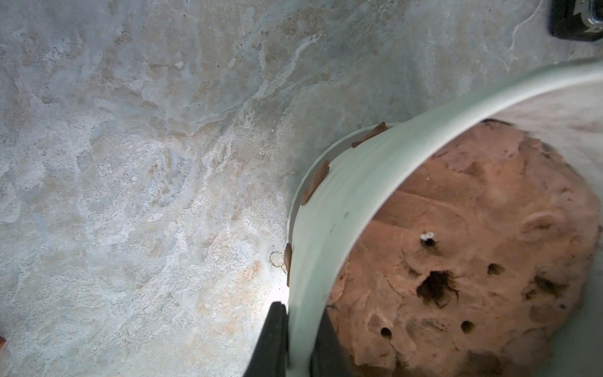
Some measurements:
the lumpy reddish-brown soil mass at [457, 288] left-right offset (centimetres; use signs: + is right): 9.0
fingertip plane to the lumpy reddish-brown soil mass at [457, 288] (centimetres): 2.1
